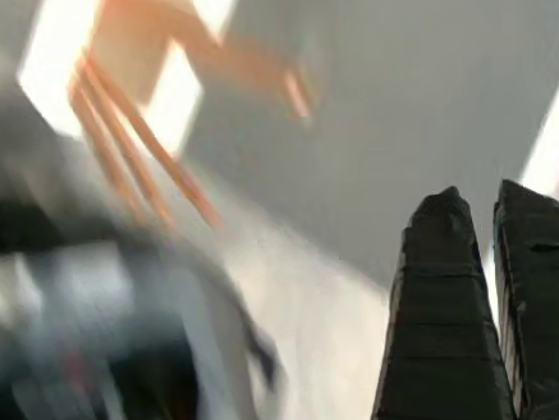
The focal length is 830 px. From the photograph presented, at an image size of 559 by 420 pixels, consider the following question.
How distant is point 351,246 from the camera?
434 mm

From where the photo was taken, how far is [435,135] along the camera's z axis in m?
0.396

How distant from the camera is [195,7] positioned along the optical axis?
0.495 meters

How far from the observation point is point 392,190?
0.416 meters
